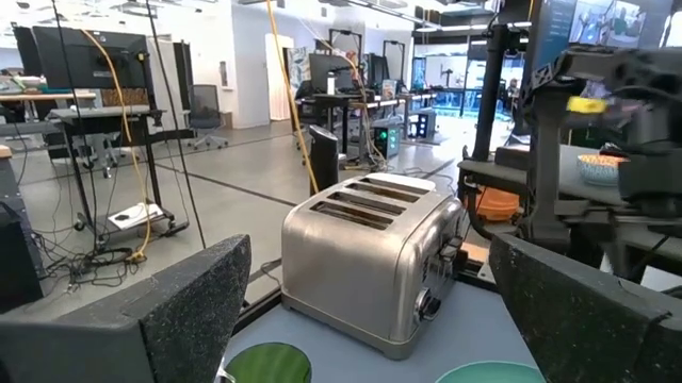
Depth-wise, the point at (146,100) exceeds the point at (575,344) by 2.34 meters.
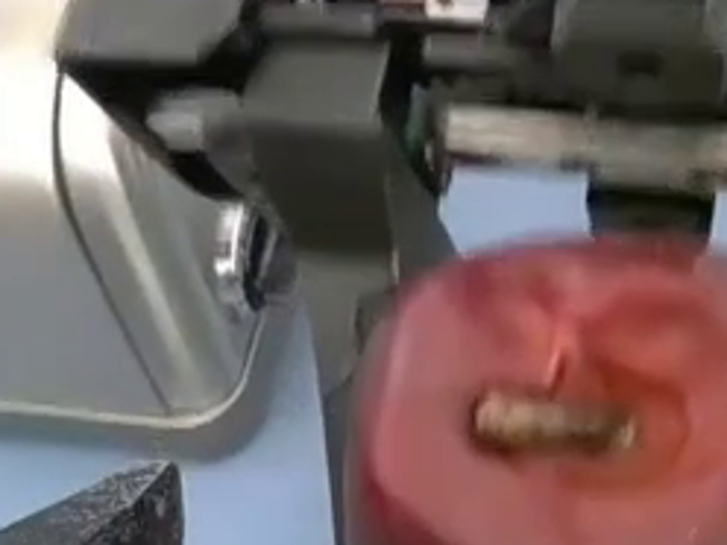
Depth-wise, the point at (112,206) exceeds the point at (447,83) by 0.14 meters.
